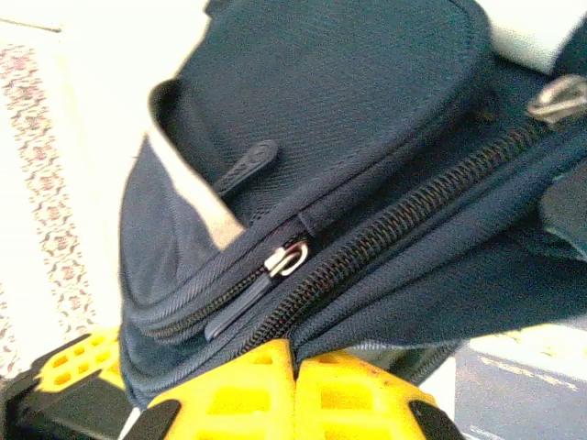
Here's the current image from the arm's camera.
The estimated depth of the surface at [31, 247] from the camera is 664 millimeters.
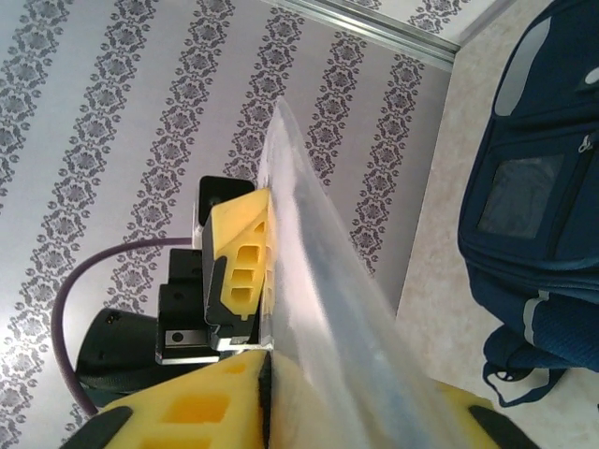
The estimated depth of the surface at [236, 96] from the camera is 702 millimeters.
